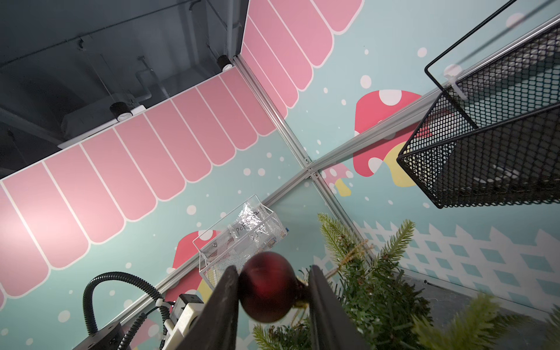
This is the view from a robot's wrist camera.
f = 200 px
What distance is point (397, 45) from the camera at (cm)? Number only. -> 35.3
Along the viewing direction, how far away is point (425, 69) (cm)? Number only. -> 28.8
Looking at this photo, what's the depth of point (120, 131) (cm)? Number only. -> 66.7
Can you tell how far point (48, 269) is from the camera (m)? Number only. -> 0.553
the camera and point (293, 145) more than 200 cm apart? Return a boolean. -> False
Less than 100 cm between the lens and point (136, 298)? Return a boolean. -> True
